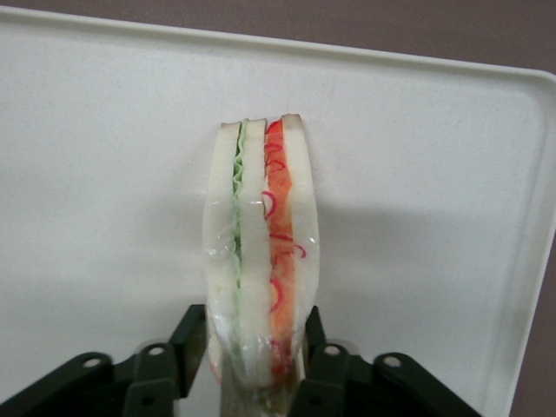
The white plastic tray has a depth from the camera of 0.206 meters.
